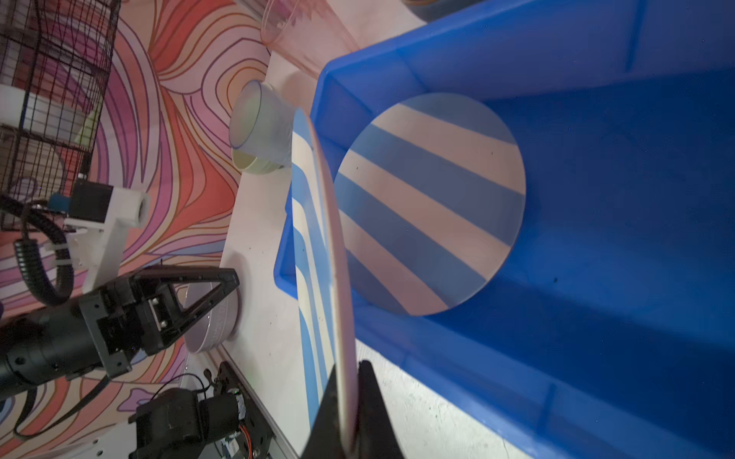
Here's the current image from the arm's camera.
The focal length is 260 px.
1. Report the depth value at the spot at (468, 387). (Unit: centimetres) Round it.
15 centimetres
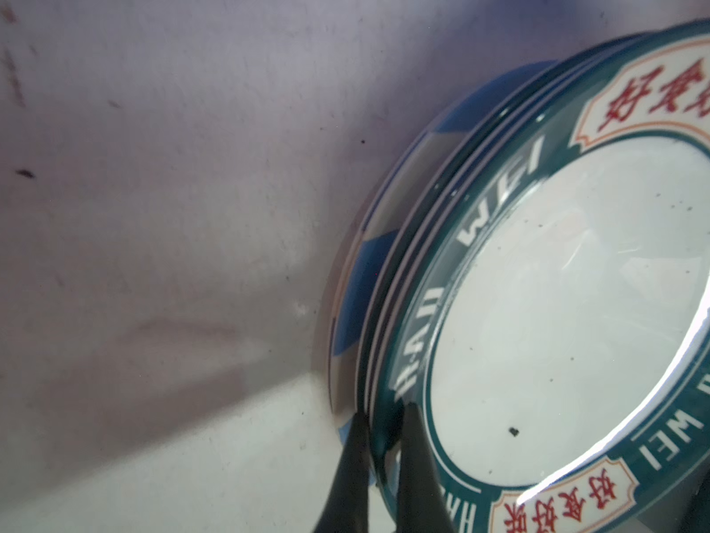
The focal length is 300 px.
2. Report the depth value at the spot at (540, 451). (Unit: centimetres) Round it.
14 centimetres
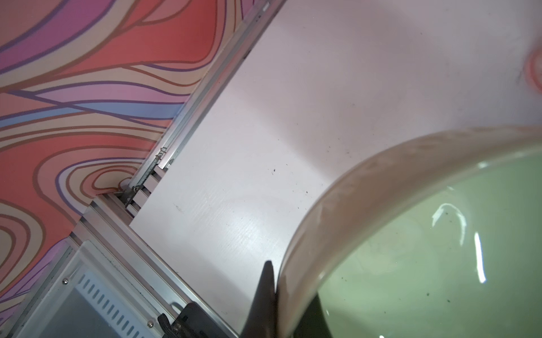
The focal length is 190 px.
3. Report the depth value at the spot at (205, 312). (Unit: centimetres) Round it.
28 centimetres
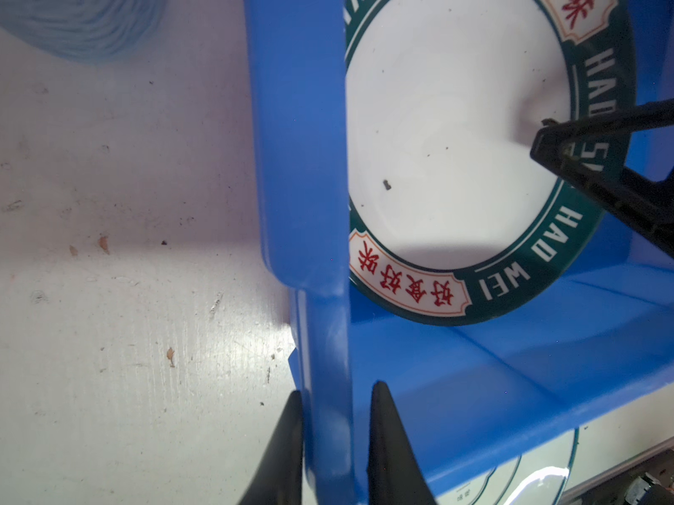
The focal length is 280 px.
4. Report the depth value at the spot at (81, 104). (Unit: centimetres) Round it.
11 centimetres
